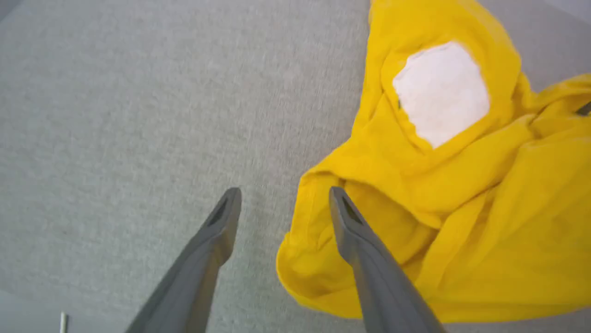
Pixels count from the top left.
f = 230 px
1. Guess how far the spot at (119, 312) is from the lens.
approximately 0.111 meters
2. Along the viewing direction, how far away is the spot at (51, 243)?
approximately 0.114 meters
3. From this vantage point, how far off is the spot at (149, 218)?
approximately 0.123 meters
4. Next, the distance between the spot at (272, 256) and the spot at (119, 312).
approximately 0.082 meters
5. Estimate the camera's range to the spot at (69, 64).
approximately 0.139 meters
